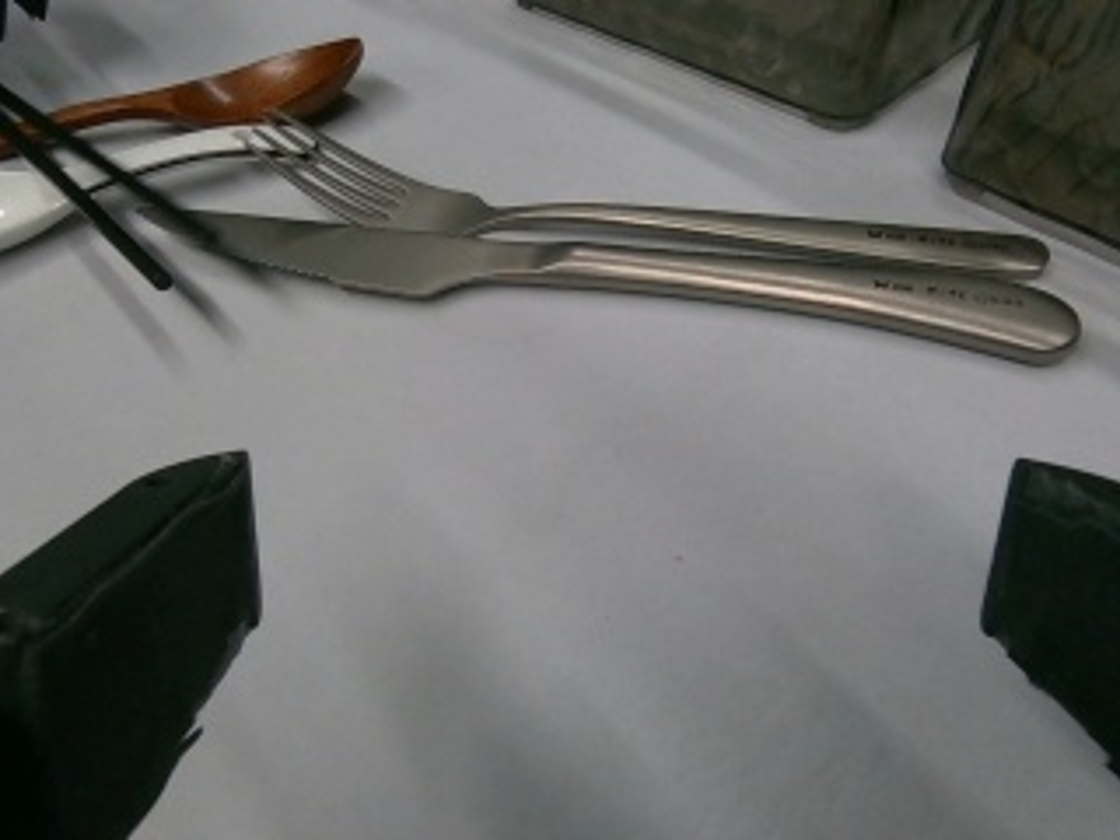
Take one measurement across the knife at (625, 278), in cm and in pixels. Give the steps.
Actual span ≈ 21.8 cm
Edges: (167, 230), (1079, 327)
Apparent span = √((1079 − 167)² + (327 − 230)²) = 917 px
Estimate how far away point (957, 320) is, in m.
0.151
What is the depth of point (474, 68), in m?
0.253
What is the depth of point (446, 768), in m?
0.116
